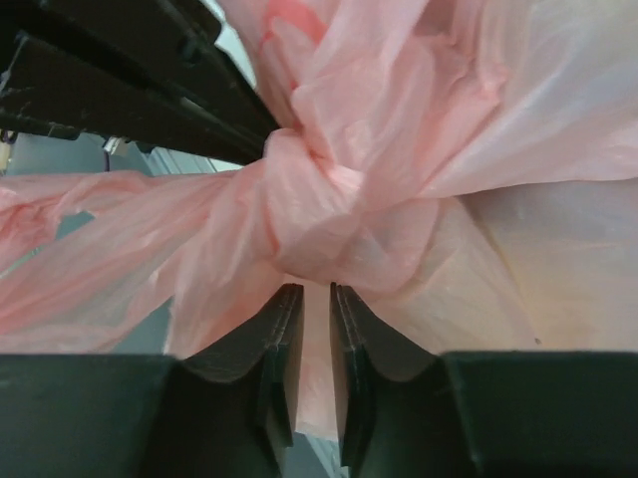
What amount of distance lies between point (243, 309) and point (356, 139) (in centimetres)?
7.3

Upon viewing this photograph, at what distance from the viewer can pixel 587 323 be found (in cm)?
21.2

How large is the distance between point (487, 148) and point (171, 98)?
10.8 centimetres

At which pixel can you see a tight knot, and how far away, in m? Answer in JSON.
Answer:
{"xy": [319, 213], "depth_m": 0.128}

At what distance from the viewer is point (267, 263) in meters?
0.14

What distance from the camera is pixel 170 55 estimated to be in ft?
0.40

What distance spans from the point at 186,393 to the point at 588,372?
1.32 inches

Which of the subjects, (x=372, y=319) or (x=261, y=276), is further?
(x=261, y=276)

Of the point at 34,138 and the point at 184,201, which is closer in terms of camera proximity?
the point at 184,201

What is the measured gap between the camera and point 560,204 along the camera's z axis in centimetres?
21.5

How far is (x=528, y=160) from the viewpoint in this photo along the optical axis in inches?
5.28

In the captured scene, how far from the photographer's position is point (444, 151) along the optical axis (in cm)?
13.4

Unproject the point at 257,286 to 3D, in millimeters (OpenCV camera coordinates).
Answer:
(-22, 18, 145)

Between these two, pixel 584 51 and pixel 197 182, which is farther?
pixel 197 182

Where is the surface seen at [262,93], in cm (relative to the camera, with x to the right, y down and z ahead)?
(-2.1, -5.6, 15.2)

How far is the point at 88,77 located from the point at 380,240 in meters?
0.11

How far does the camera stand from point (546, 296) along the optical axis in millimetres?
223

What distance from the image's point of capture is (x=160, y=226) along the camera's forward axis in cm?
14.0
